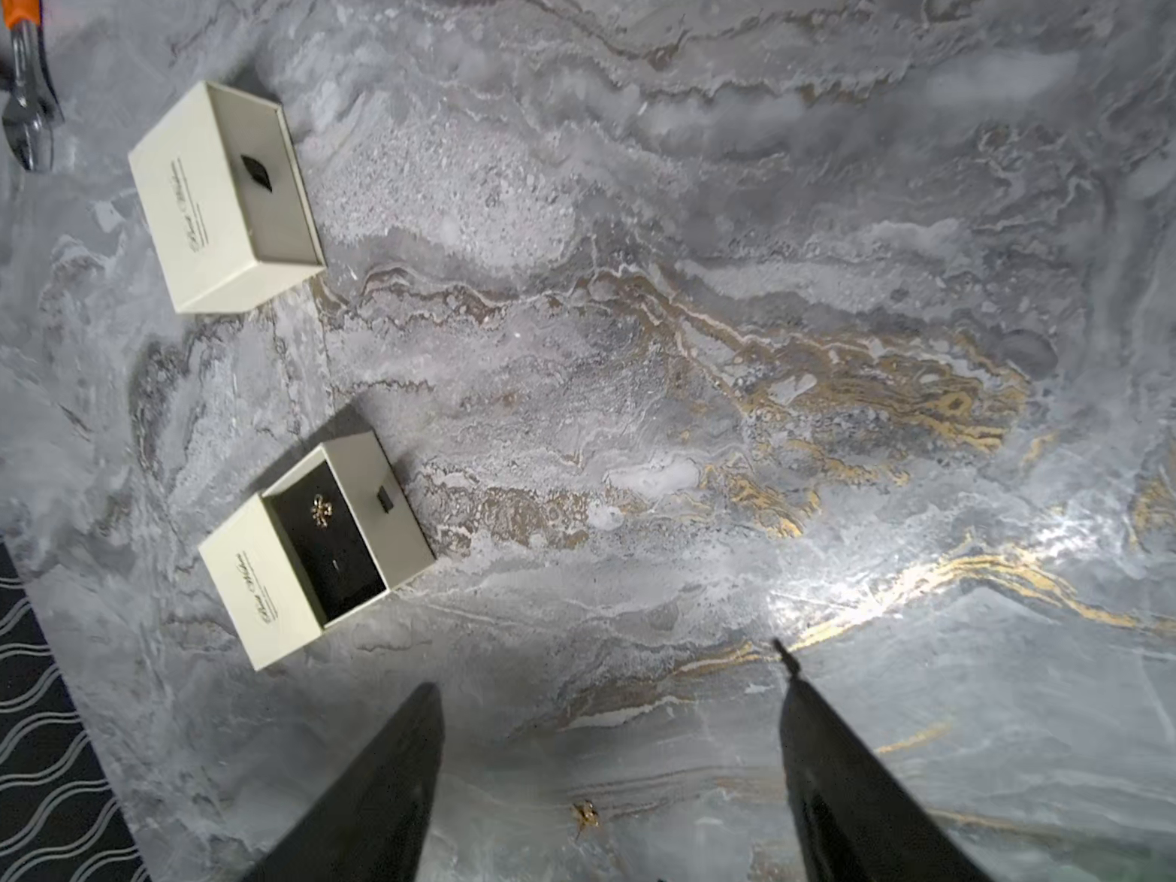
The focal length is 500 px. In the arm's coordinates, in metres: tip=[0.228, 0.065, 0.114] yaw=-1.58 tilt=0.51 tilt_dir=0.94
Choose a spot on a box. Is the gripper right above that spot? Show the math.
Box: at (215, 163)
Where the gripper would land: (740, 517)
Gap right in the image ≈ -0.238 m
Gap up in the image ≈ 0.136 m
Image right, in the arm's axes = (cos(yaw), sin(yaw)) = (cos(-1.58), sin(-1.58)) = (-0.009, -1.000)
Image up, in the arm's axes = (-sin(yaw), cos(yaw)) = (1.000, -0.009)
Move = gap right × image right + gap up × image up = -0.238 × (-0.009, -1.000) + 0.136 × (1.000, -0.009) = (0.138, 0.237) m
Target = tip + move = (0.228, 0.065) + (0.138, 0.237) = (0.366, 0.302) m
Distance to move = √(0.138² + 0.237²) = 0.274 m
Lined up (within 0.02 m)? 0.274 ≥ 0.02, so no
